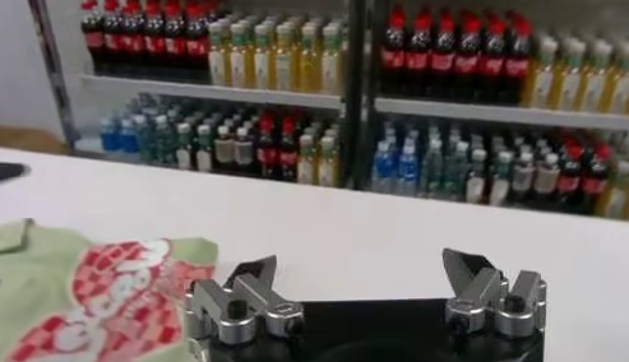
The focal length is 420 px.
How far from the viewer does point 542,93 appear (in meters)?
1.169

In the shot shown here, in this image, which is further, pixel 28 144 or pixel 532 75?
pixel 28 144

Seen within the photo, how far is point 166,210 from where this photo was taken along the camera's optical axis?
1.875 ft

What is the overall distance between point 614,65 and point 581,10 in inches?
13.25

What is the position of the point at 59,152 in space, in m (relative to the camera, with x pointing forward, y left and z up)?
(2.212, 1.263, 0.144)

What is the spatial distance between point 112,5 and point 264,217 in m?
1.211

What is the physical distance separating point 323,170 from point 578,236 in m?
0.966

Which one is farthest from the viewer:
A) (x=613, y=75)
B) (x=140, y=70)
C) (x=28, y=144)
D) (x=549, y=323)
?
(x=28, y=144)

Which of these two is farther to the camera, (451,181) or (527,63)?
(451,181)

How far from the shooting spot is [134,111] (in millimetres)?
1643

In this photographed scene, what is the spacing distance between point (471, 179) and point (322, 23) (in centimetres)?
68.6

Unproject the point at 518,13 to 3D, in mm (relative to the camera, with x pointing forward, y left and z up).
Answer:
(1346, -686, 563)

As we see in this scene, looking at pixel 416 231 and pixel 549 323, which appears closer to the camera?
pixel 549 323

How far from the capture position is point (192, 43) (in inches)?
53.72

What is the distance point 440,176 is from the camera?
4.377ft

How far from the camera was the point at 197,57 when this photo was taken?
1385 mm

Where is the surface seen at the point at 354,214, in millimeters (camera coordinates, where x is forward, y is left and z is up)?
(560, -54, -45)

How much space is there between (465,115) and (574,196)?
1.459ft

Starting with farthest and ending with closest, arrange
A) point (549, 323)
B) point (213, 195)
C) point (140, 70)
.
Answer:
point (140, 70) > point (213, 195) > point (549, 323)

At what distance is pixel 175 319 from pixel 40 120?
2461mm

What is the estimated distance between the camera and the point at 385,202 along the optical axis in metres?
0.586

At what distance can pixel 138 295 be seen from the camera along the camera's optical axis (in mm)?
404

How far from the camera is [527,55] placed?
115.4cm
